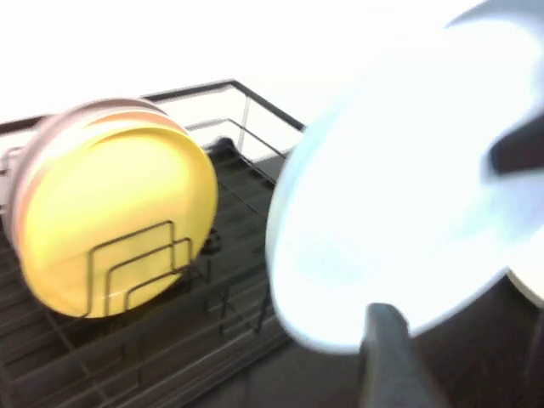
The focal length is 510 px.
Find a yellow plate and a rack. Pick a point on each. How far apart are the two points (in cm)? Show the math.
Yellow plate: pixel (129, 180), depth ≈ 47.8 cm
Rack: pixel (157, 354), depth ≈ 49.8 cm
Gap across the image ≈ 16.9 cm
Depth gap = 49.8 - 47.8 = 2.0 cm
Total distance = sqrt(gap across the image^2 + depth gap^2) = sqrt(16.9^2 + 2.0^2) = 17.0 cm
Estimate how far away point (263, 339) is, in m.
0.535
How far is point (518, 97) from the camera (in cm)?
25.8
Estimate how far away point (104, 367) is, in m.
0.481
